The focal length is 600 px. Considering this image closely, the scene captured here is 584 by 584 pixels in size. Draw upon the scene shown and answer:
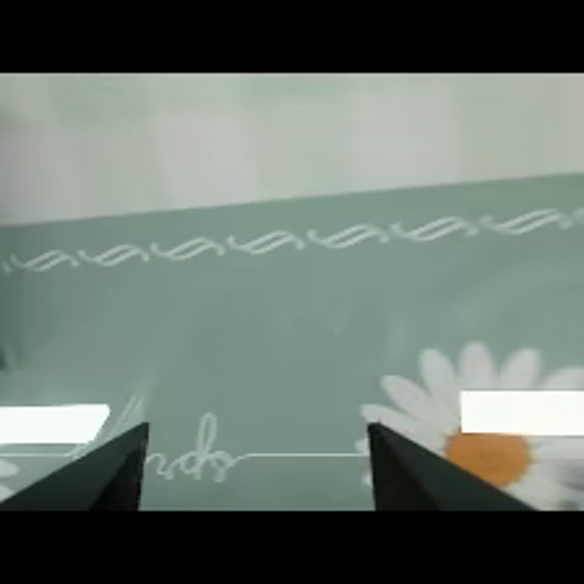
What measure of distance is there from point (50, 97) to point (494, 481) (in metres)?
0.262

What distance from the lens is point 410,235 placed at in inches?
9.80

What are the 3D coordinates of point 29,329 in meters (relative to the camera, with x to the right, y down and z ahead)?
(-0.110, 0.002, 0.296)

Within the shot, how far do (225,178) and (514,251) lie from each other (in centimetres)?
12.3

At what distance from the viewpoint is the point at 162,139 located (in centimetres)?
24.8

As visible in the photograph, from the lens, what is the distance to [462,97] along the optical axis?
8.94 inches

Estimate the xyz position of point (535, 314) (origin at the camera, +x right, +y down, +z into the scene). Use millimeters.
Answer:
(119, -5, 252)

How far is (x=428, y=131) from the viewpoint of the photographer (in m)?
0.233

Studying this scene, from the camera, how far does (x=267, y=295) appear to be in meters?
0.268

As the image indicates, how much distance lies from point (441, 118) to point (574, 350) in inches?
4.46

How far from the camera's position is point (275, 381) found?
11.23 inches

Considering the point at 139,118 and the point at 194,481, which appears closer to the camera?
the point at 139,118

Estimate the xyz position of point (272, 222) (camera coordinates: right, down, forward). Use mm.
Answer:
(8, -44, 255)

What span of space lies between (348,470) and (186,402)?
0.087 m

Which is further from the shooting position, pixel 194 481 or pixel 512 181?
pixel 194 481

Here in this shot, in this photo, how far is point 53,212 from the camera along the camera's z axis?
268 mm

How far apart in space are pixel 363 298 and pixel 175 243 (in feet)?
0.282

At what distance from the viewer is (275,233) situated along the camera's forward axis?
0.257 meters

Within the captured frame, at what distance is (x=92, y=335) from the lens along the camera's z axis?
0.957 ft

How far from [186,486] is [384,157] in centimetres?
19.5

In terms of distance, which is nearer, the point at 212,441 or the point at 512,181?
the point at 512,181
